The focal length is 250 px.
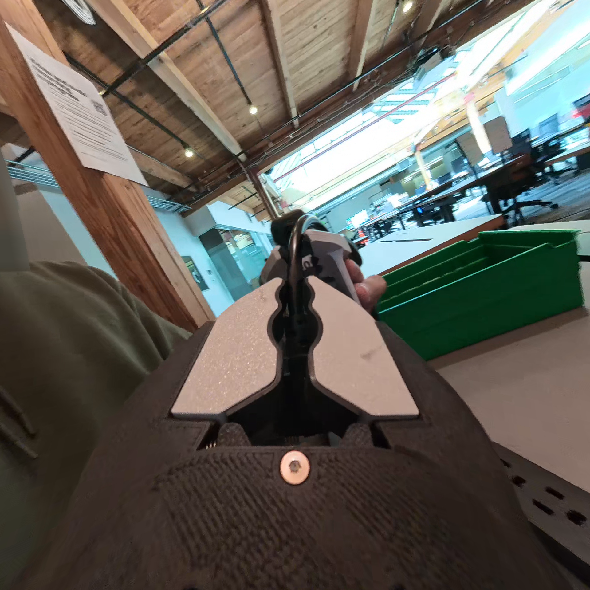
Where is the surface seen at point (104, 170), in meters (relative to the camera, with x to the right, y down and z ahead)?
(-0.634, -0.415, 0.826)

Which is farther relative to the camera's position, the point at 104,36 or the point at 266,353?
the point at 104,36

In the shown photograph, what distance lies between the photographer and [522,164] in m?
2.85

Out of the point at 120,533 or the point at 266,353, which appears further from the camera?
the point at 266,353

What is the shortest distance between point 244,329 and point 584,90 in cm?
677.8

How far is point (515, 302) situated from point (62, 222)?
158.99 inches

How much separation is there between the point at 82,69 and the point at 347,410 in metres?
3.79

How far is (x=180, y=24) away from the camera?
2454mm

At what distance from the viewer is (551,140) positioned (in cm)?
381.7

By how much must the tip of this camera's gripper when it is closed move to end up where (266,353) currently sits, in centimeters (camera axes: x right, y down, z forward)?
(-0.9, 2.7, -6.4)

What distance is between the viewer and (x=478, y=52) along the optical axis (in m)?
4.81

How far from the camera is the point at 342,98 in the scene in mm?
4736

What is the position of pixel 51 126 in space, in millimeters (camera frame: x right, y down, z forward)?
(-784, -544, 798)

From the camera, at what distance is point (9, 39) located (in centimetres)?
75.6

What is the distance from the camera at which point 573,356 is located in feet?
0.87

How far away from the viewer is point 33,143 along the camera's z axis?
828 mm

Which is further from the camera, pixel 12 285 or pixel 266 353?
pixel 12 285

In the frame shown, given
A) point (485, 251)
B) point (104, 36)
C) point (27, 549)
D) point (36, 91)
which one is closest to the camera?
point (27, 549)

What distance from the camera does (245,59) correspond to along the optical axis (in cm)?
321.6

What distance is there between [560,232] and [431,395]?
413 millimetres

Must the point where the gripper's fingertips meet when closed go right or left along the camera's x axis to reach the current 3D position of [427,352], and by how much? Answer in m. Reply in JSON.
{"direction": "right", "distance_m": 0.197}

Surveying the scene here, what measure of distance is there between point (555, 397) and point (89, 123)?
1344 millimetres

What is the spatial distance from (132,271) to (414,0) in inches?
221.57

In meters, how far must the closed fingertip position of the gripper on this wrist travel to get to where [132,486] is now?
0.11

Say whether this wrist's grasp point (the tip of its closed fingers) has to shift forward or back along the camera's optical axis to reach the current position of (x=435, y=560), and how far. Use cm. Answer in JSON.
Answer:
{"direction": "back", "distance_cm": 10.5}

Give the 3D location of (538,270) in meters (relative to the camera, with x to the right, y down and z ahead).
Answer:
(0.309, -0.031, 0.315)

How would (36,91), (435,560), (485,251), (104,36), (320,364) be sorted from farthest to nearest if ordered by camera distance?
(104,36)
(36,91)
(485,251)
(320,364)
(435,560)
